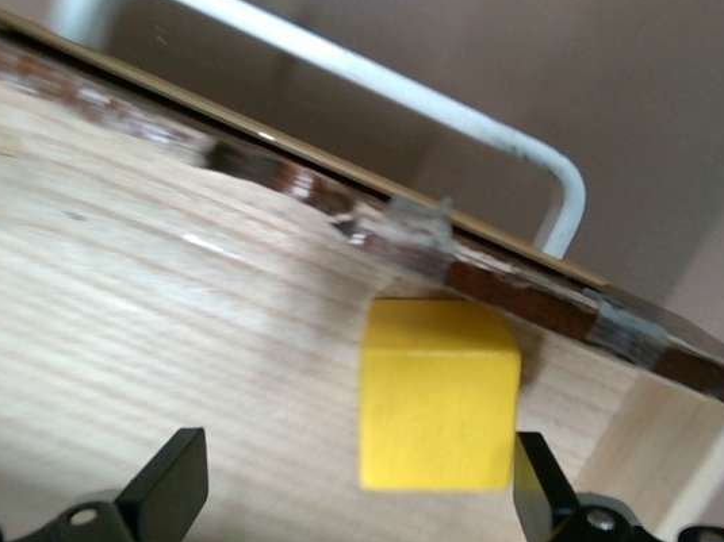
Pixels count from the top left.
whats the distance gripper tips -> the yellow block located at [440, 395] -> Roughly 3.0 cm.
